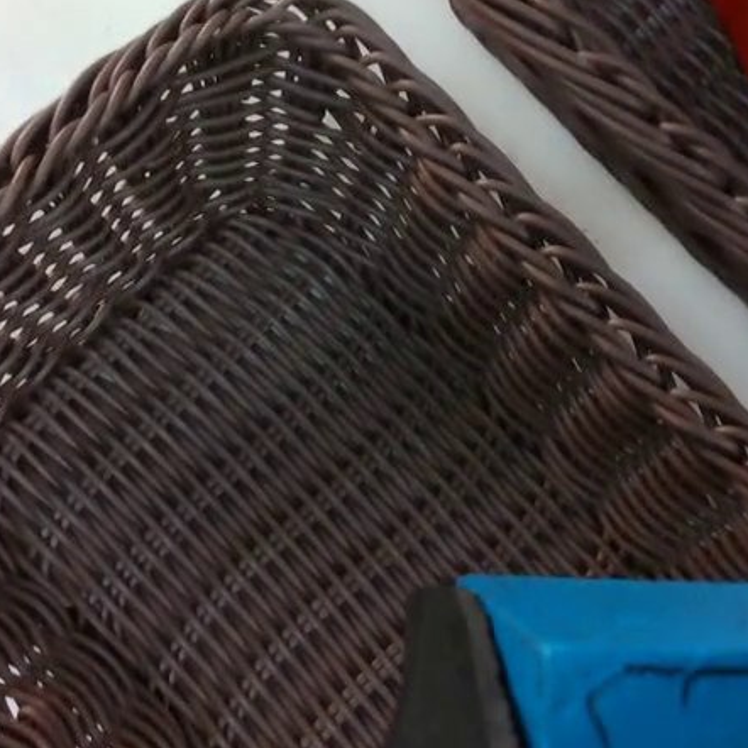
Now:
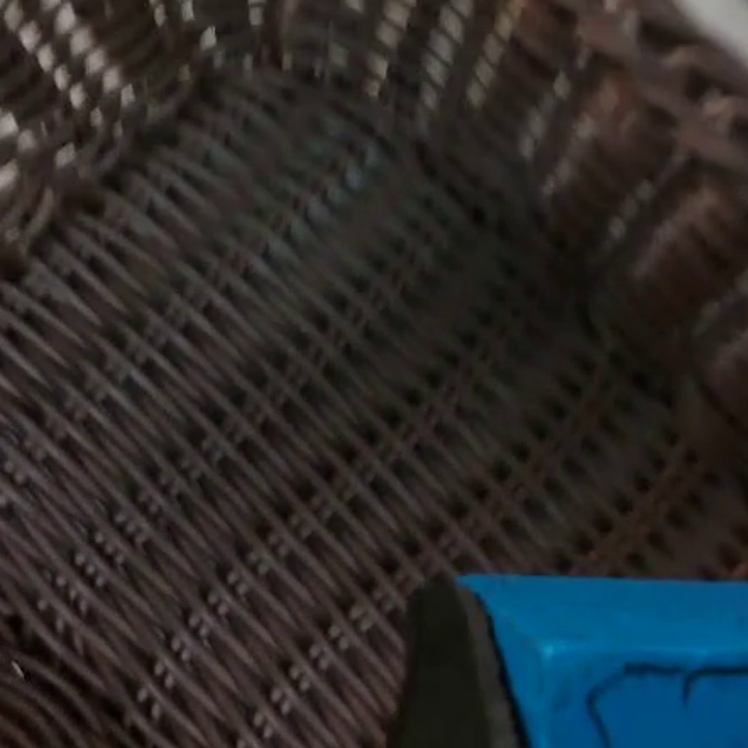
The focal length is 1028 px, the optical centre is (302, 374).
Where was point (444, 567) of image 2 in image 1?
[379, 572]
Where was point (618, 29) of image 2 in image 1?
[485, 199]
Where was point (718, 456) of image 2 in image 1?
[574, 490]
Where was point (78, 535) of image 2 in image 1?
[119, 549]
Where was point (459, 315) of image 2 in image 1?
[392, 391]
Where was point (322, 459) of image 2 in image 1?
[293, 494]
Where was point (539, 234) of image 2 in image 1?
[446, 334]
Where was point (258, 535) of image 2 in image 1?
[246, 549]
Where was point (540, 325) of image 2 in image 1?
[449, 398]
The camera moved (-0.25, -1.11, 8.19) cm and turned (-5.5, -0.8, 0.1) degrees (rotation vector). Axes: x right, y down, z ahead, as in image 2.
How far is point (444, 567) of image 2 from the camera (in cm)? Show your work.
In image 1: (379, 572)
Lens distortion: small
Corrected for the turn = (379, 572) rotated by (5.5, 0.8, -0.1) degrees = (393, 471)
Shift in y = 471 - 567 = -96 px
Pixels from centre = 471 - 374 = 97 px
Depth = (focal length * move down - pixels from centre * move ahead) / shift = (1028 * (-1.11) - 97 * 8.19) / (-96) = (-1141.08 - 794.43) / (-96) = -1935.51 / (-96) = 20.2 cm
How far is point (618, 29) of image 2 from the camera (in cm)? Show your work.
In image 1: (485, 199)
Lens distortion: small
Corrected for the turn = (485, 199) rotated by (5.5, 0.8, -0.1) degrees = (504, 94)
Shift in x = 504 - 618 = -114 px
Pixels from centre = 504 - 302 = 202 px
Depth = (focal length * move right - pixels from centre * move ahead) / shift = (1028 * (-0.25) - 202 * 8.19) / (-114) = (-257 - 1654.38) / (-114) = -1911.38 / (-114) = 16.8 cm
